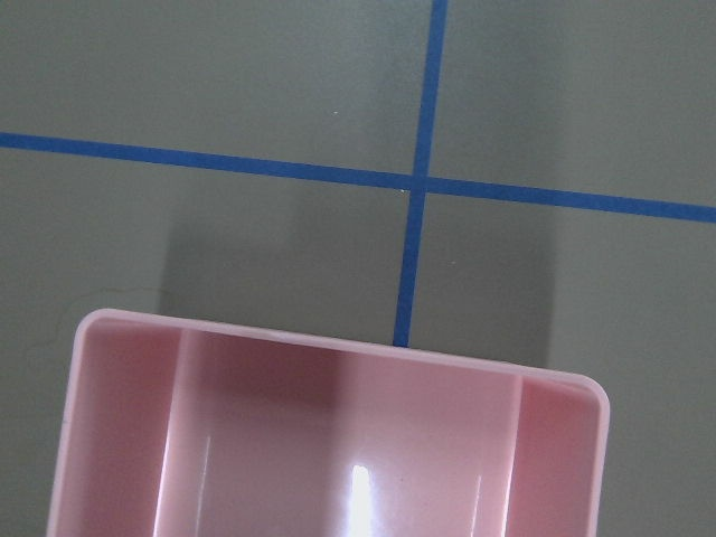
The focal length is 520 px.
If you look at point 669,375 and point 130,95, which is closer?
point 669,375

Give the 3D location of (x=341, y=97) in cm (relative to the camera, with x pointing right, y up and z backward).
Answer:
(-1.2, 11.2, -34.4)

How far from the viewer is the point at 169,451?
33.7cm

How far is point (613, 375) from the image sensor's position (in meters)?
0.326

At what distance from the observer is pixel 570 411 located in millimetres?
257

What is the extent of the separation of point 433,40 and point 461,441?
26.1cm

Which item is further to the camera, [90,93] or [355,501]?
[90,93]

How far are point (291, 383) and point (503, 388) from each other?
136mm

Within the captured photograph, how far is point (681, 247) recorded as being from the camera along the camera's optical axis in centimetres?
32.7

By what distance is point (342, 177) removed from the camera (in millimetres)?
342

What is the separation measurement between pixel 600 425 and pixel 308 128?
244mm

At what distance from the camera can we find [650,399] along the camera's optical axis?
1.064 feet

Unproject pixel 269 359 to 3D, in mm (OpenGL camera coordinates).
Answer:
(-59, -60, -336)

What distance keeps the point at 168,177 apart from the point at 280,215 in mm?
81

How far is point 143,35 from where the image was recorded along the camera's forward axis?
13.94 inches

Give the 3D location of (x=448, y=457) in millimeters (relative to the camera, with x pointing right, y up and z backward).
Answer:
(56, -120, -327)

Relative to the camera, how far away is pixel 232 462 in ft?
1.097

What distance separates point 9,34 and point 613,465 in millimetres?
498

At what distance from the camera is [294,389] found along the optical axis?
334 mm

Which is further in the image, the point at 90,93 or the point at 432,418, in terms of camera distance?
the point at 90,93

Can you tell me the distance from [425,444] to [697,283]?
0.655 feet
